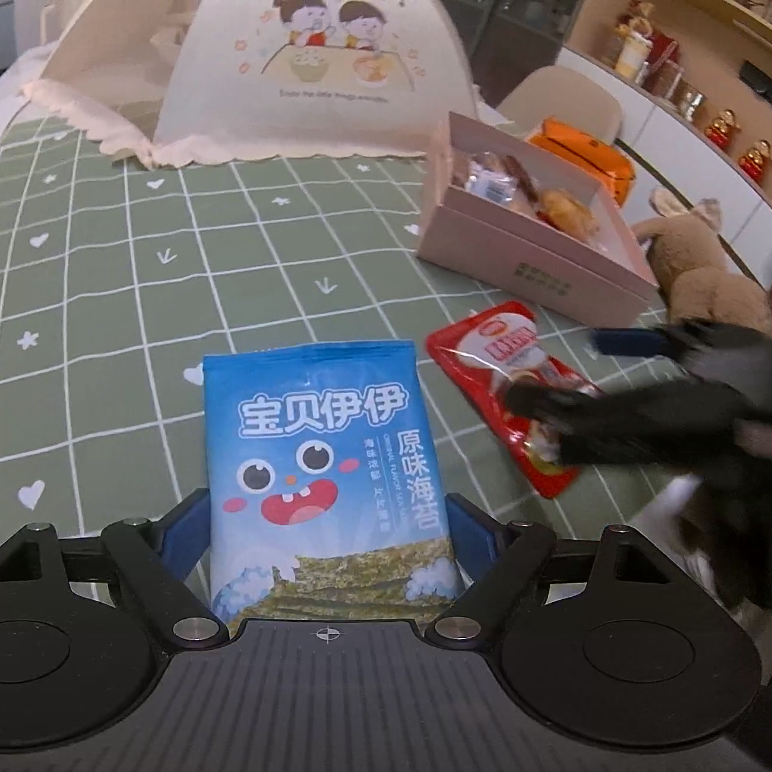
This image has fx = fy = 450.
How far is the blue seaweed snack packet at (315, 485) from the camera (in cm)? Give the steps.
Actual size: about 7.7 cm
Edge pixels: (210, 489), (439, 481)
Size in the image = sqrt((439 - 210)^2 + (489 - 481)^2) = 229 px
Distance = focal length * actual size / size in the image = 450 * 7.7 / 229 = 15.1 cm
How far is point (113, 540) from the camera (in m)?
0.086
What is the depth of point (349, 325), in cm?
27.6
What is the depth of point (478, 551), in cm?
11.1
